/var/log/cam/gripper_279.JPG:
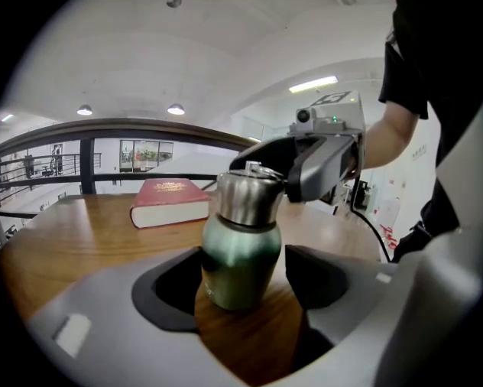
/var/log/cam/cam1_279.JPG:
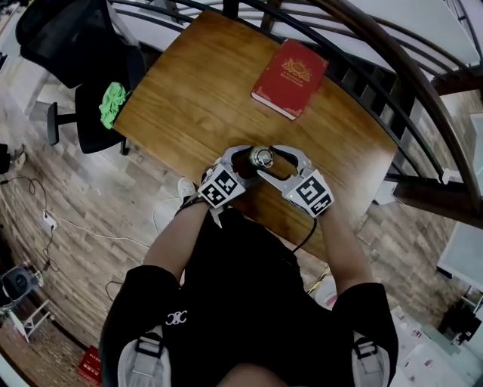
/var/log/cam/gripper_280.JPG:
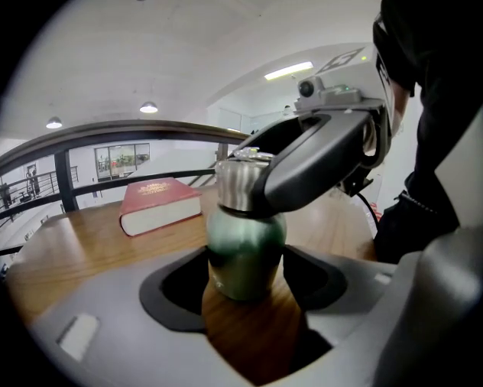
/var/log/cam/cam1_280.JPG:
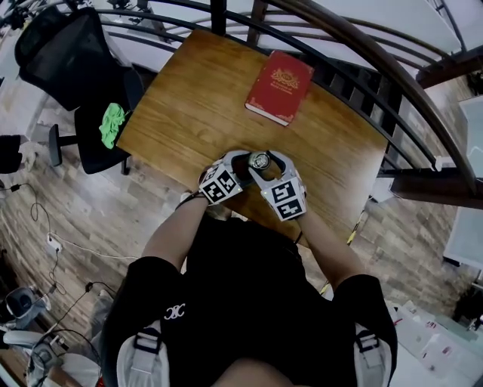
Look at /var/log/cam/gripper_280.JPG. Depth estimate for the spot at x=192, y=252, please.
Roughly 0.08 meters.

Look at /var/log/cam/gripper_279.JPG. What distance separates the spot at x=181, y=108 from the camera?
Roughly 2.68 meters.

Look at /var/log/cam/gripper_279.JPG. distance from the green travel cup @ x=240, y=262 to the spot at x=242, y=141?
Roughly 0.61 meters.

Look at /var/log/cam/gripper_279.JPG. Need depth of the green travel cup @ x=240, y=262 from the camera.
Roughly 0.08 meters.

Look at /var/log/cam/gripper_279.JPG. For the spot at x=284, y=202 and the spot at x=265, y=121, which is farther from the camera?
The spot at x=265, y=121.

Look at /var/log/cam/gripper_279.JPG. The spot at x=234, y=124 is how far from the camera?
Roughly 2.88 meters.

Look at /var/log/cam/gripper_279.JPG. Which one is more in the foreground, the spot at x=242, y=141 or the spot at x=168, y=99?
The spot at x=242, y=141.

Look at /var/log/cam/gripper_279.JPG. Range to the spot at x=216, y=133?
Roughly 0.51 meters.

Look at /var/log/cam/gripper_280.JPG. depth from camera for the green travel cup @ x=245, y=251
Roughly 0.08 meters.

